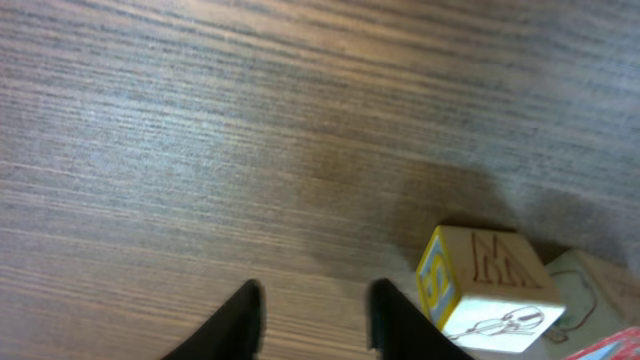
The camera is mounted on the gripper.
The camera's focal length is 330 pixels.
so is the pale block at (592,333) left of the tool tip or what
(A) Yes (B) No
B
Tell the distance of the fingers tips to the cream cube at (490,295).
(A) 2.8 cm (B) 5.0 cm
B
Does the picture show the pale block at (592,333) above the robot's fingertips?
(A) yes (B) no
B
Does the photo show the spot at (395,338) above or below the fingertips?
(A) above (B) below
B
